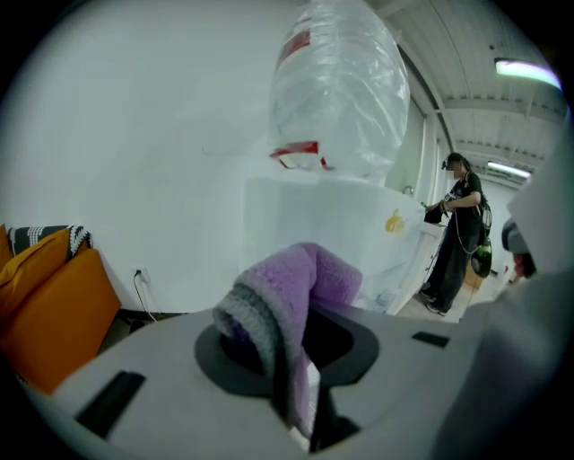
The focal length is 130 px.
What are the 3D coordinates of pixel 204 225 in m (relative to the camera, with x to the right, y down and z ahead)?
(-0.346, -0.015, 0.520)

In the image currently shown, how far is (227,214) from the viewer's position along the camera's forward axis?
54.3 cm

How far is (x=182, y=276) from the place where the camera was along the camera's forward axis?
540mm

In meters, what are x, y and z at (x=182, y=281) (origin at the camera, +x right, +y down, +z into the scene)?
(-0.515, 0.258, 0.546)

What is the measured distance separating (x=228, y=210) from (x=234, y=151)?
24.4 centimetres

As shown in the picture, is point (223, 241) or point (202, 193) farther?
point (223, 241)

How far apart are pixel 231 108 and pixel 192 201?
0.410m

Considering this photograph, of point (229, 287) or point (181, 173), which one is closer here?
point (181, 173)

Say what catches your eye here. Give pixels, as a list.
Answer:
- box (322, 216)
- bottle (341, 91)
- cloth (300, 282)

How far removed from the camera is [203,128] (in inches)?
15.71

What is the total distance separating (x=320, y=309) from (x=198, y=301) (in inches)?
31.82

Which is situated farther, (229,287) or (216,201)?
(229,287)

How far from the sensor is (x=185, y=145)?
1.299 feet

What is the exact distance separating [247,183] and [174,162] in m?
0.310

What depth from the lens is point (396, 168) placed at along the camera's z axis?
3.767 feet

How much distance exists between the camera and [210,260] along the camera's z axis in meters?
0.572

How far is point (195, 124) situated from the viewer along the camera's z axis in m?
0.383

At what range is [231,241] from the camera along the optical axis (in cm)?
58.7
